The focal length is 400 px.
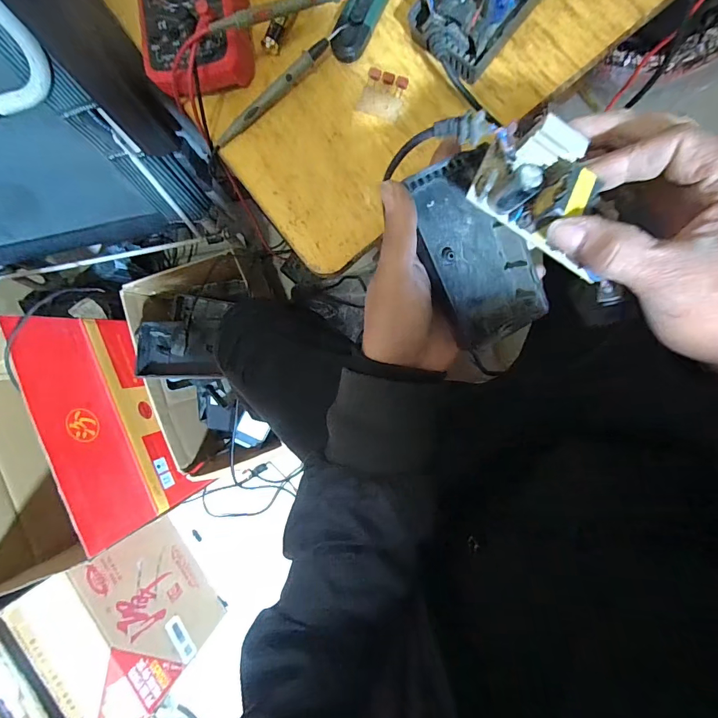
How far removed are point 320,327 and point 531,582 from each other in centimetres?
34.7

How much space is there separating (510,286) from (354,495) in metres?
0.190

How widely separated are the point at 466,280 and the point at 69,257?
109.8 centimetres

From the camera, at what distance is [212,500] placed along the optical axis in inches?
39.10

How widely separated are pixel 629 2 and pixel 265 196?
1.077ft

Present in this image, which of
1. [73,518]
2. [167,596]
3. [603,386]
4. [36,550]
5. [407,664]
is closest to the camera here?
[407,664]

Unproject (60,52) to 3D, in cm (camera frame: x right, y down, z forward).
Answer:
(-29.0, -29.7, 39.1)

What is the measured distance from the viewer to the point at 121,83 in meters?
0.426

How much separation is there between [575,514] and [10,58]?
679mm

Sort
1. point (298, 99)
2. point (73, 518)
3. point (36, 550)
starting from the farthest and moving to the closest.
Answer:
point (36, 550)
point (73, 518)
point (298, 99)

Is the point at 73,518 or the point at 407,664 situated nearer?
the point at 407,664

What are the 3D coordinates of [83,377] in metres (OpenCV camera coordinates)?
(-0.460, 0.031, 0.674)

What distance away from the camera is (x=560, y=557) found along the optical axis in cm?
28.9

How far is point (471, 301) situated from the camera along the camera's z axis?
297 millimetres

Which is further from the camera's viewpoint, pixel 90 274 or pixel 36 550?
pixel 90 274

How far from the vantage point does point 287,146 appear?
36.3cm

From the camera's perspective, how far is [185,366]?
798 millimetres

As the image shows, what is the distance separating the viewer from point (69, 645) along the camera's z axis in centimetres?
72.1

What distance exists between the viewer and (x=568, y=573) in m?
0.283

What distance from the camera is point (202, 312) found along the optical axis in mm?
777

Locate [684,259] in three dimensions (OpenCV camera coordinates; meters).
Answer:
(0.152, -0.047, 0.189)

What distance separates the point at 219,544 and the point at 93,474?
51.1cm

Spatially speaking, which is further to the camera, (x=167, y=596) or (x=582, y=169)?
(x=167, y=596)
